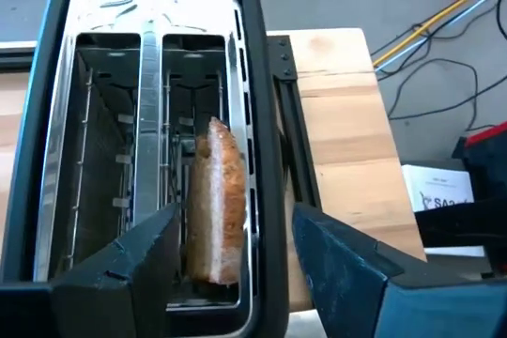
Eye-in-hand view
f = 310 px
**Question:** Say how far the tool tip is from the toast slice at pixel (x=216, y=203). (in cm) Just the number.
**Answer:** 3.5

